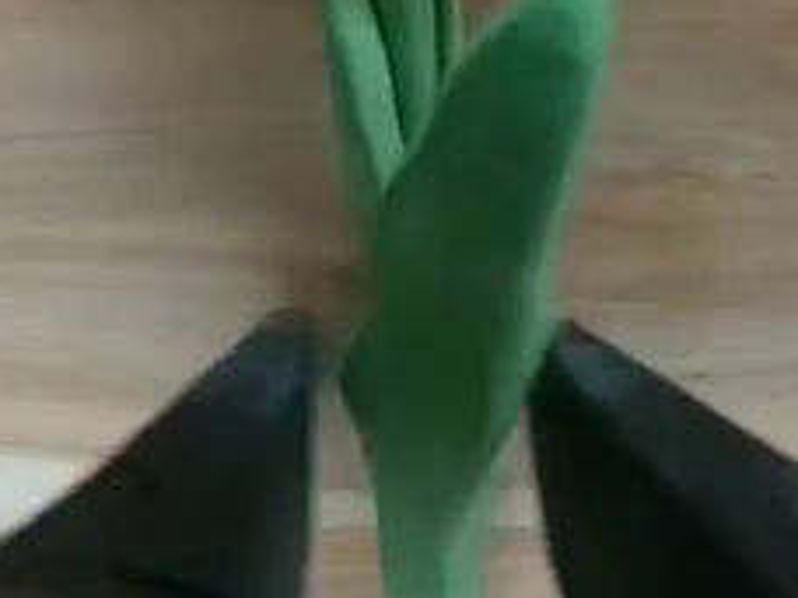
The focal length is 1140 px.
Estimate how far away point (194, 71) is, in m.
0.094
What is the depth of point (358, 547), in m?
0.121
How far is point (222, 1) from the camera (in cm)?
9.1
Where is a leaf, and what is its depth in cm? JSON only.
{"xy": [442, 361], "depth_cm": 9.5}
